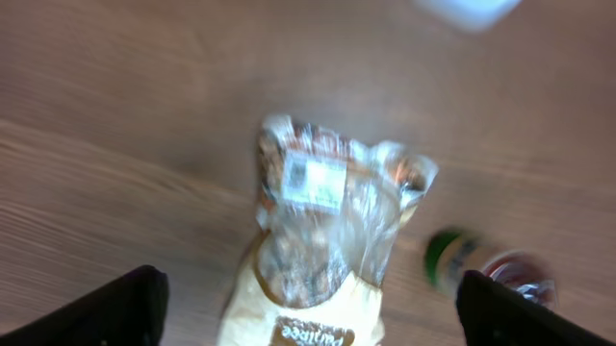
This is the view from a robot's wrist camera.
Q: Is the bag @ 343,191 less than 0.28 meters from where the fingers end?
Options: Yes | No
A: Yes
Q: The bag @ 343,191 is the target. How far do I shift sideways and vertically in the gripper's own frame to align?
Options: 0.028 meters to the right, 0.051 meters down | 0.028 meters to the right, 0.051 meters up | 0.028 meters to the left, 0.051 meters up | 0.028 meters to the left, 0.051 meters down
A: 0.028 meters to the right, 0.051 meters down
